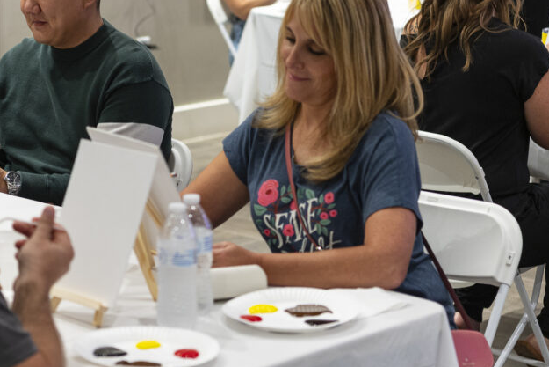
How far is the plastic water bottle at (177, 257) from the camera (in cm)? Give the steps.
Opposite edges: (177, 202), (177, 327)
Actual size ≈ 19.7 cm
Apparent size = 327 − 202 = 125 px
Focal length ≈ 1160 px
Distance = focal length × actual size ÷ apparent size = 1160 × 19.7 ÷ 125 = 182.8 cm
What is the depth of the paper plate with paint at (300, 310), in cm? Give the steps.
Opposite edges: (222, 310), (359, 310)
Actual size ≈ 22.4 cm
Apparent size = 359 − 222 = 137 px
Distance = focal length × actual size ÷ apparent size = 1160 × 22.4 ÷ 137 = 189.7 cm
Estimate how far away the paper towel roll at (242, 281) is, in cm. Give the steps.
Opposite edges: (211, 284), (267, 279)
Actual size ≈ 9.5 cm
Apparent size = √((267 − 211)² + (284 − 279)²) = 56 px
Distance = focal length × actual size ÷ apparent size = 1160 × 9.5 ÷ 56 = 196.8 cm
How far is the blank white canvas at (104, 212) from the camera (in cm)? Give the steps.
Opposite edges: (111, 144), (67, 299)
Actual size ≈ 25.5 cm
Apparent size = √((111 − 67)² + (299 − 144)²) = 161 px
Distance = focal length × actual size ÷ apparent size = 1160 × 25.5 ÷ 161 = 183.7 cm
